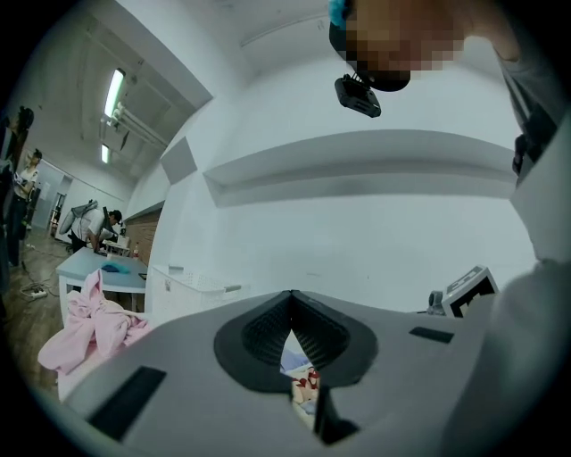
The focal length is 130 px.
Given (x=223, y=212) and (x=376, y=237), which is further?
(x=223, y=212)

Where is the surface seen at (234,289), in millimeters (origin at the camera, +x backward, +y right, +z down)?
(-400, -176, 209)

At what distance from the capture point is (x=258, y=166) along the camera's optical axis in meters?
0.576

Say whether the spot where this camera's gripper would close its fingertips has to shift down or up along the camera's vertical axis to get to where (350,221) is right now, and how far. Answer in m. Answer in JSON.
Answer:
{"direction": "up", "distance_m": 0.067}

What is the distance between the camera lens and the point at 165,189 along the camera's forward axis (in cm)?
99.4

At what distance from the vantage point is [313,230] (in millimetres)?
478

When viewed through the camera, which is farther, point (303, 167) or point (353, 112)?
point (303, 167)

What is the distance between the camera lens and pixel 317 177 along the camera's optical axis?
0.535 meters

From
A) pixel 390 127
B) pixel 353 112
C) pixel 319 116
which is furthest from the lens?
pixel 319 116

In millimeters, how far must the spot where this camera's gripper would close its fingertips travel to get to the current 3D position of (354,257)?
357

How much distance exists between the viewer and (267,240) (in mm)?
540

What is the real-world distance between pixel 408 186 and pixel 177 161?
115.3 cm

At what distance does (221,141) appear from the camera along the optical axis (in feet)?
2.203

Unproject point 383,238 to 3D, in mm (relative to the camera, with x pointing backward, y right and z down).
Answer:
(-377, 304, 42)

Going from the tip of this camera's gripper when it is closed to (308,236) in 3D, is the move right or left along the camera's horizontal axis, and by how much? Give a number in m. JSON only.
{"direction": "right", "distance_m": 0.065}

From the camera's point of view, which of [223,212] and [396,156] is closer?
[396,156]

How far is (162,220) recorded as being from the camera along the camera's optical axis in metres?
0.655

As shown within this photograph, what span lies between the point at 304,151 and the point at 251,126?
364mm

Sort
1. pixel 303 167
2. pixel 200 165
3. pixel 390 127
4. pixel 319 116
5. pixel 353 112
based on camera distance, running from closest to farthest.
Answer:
1. pixel 390 127
2. pixel 353 112
3. pixel 319 116
4. pixel 303 167
5. pixel 200 165

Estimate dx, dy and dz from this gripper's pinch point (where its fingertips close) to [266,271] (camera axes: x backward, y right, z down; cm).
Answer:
(-39.1, -9.1, 12.5)

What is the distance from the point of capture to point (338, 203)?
1.538 ft

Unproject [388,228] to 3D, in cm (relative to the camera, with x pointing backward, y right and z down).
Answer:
(-37.8, 32.6, 1.0)

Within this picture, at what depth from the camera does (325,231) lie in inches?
18.13

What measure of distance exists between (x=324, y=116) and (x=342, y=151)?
15.2 cm

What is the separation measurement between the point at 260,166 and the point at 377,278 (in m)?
0.630

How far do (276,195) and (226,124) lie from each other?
27.23 inches

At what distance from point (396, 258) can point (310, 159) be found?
470 mm
